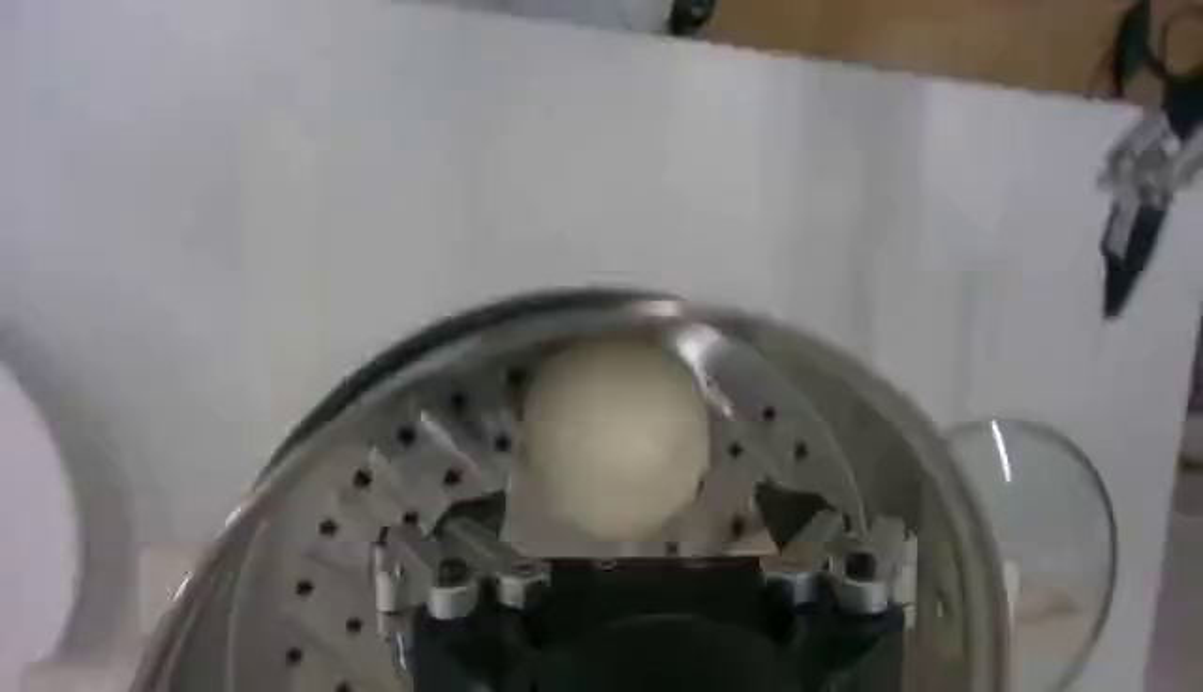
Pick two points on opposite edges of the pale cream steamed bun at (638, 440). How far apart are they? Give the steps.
Real size ≈ 6.7 cm
Endpoints: (525, 440), (707, 440)
Size in pixels = 707 - 525 = 182 px
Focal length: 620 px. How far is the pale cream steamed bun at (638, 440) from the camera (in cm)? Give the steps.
Depth = focal length * real size / size in pixels = 620 * 6.7 / 182 = 22.8 cm
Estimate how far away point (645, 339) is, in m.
0.246
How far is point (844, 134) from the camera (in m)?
0.442
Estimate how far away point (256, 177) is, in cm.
34.4
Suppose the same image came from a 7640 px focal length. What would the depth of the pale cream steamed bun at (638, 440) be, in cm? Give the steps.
Depth = focal length * real size / size in pixels = 7640 * 6.7 / 182 = 281.3 cm
